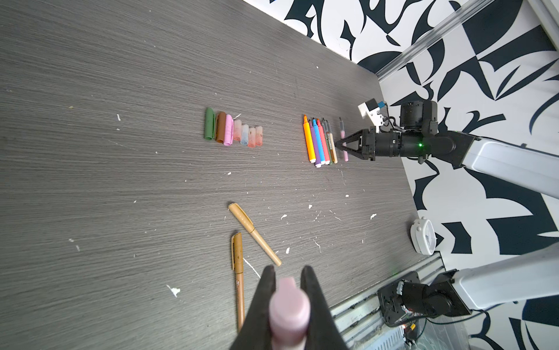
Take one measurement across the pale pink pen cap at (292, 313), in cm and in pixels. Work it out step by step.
Physical size ≈ 1.4 cm
Opposite edges: (268, 313), (310, 313)
Apparent size = 310 - 268 = 42 px
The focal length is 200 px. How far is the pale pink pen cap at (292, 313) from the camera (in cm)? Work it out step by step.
Depth = focal length · physical size / apparent size = 200 · 1.4 / 42 = 6.7 cm
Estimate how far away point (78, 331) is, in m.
0.214
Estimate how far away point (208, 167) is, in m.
0.342
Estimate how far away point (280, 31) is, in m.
0.573
